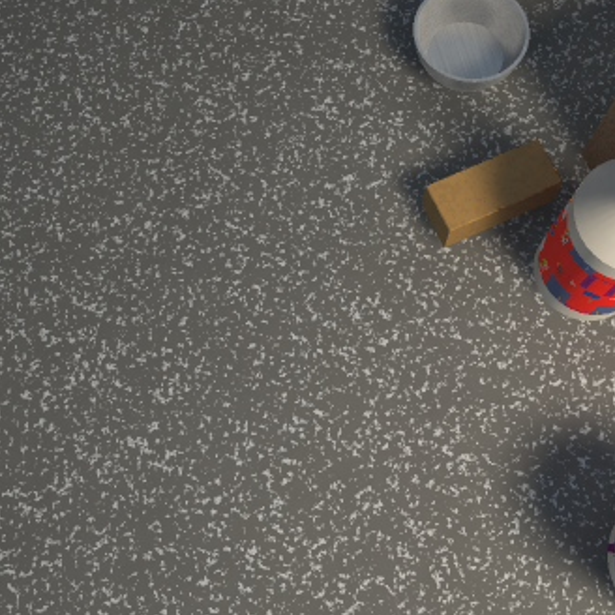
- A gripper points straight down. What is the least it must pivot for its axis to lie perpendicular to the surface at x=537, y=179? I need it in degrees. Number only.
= 1
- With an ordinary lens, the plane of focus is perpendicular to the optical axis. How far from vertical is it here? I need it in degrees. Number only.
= 75
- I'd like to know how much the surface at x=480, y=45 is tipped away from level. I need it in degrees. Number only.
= 0
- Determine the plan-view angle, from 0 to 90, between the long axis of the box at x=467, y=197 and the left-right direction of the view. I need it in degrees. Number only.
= 24
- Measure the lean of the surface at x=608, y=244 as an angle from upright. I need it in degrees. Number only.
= 36
